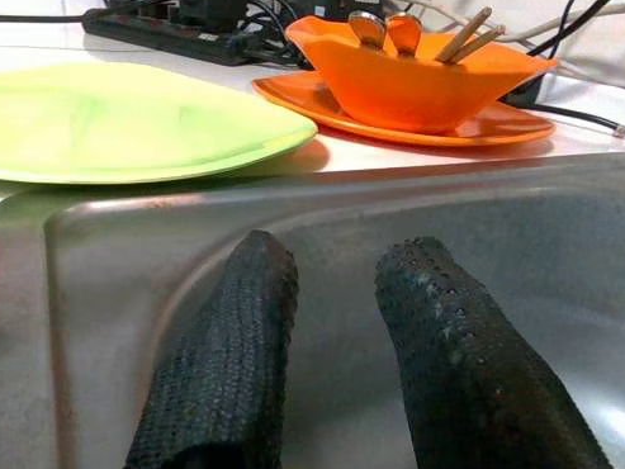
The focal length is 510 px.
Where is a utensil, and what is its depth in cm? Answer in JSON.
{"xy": [405, 28], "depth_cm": 28.9}
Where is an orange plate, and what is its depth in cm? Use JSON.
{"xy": [303, 91], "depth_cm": 41.7}
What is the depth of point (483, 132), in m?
0.350
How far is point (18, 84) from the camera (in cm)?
34.3
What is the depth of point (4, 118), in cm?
29.8
